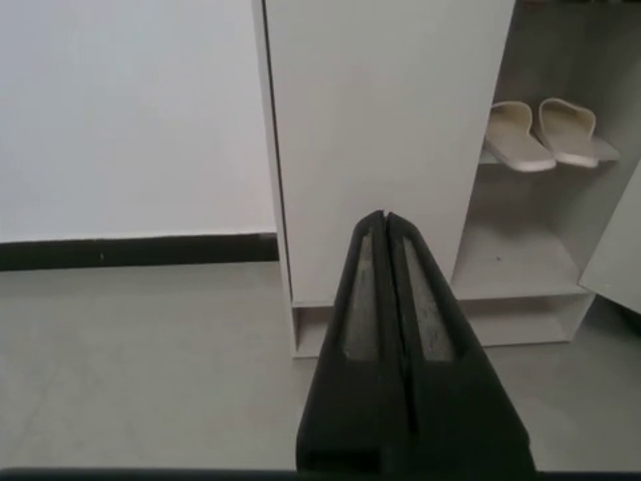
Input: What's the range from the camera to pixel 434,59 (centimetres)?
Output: about 46.8 centimetres
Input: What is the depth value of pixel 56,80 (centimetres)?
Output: about 75.4 centimetres
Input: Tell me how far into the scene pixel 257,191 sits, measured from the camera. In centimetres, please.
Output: about 89.2 centimetres
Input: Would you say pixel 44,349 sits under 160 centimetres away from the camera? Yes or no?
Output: yes
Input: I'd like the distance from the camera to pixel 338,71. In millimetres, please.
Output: about 468 millimetres
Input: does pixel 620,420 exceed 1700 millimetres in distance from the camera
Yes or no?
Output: no
